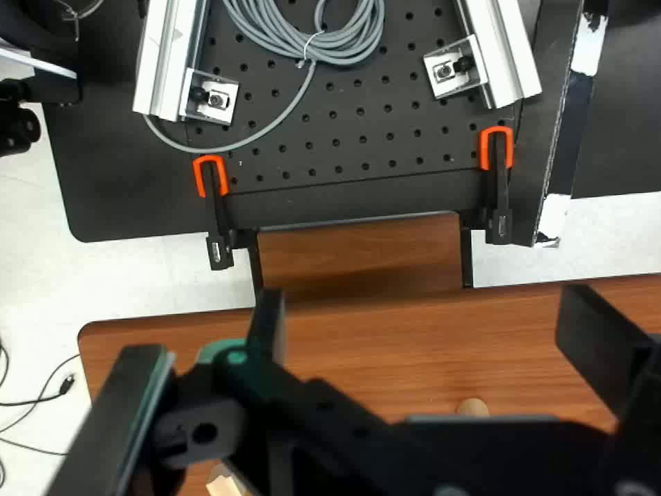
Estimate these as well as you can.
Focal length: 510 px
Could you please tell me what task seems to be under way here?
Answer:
The gripper is held open above a wooden surface, perhaps about to pick something up, but the exact task isn't clear.
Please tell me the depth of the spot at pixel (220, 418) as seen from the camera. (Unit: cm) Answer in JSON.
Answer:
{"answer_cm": 11.3}
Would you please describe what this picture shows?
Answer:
An open black gripper is above a reddish-brown wooden table, next to a black perforated surface with metal rails, a coiled grey cable and two clamps with orange-red ends.
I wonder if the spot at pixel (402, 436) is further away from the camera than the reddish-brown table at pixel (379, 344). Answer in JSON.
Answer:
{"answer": false}
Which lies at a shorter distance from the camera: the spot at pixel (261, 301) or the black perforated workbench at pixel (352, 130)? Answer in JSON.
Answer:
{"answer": "spot at pixel (261, 301)"}
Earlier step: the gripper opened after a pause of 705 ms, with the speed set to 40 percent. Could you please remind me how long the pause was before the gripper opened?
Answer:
The pause before the gripper opened was 705 ms.
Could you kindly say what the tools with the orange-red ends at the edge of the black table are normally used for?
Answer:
Clamping things in place.
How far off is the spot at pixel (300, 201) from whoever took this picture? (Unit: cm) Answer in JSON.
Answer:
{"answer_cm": 50.9}
